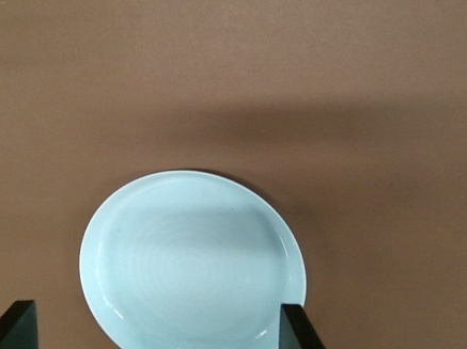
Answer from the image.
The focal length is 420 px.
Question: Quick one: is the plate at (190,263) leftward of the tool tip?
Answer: no

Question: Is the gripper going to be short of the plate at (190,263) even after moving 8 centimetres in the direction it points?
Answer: yes

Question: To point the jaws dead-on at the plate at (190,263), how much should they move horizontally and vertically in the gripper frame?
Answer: right 1.3 centimetres and down 4.4 centimetres

